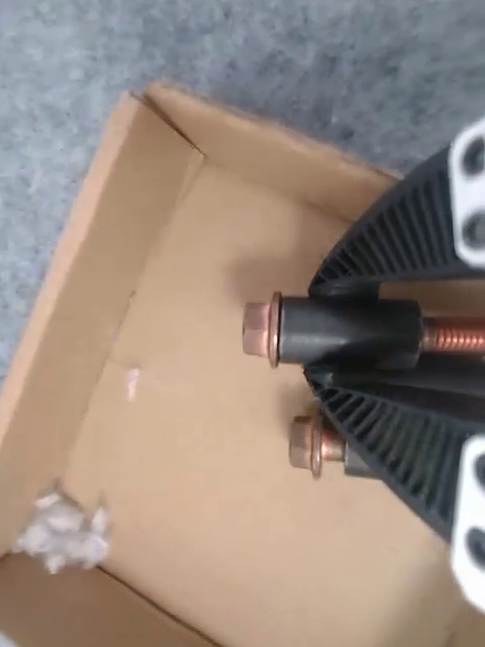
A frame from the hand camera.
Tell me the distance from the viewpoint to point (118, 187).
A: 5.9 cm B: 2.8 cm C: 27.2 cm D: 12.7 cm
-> D
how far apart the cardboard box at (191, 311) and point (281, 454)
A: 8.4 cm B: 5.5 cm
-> B
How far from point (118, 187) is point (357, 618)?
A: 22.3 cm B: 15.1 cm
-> B
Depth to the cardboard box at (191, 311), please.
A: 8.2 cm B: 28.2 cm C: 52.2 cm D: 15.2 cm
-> D
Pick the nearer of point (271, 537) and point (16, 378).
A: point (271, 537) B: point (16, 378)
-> B
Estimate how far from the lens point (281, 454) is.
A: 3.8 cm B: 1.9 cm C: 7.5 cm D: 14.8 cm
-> D
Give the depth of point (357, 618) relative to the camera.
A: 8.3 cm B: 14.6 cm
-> B
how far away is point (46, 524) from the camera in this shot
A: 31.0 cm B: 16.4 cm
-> B
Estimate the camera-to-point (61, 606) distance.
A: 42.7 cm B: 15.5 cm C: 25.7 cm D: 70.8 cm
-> B
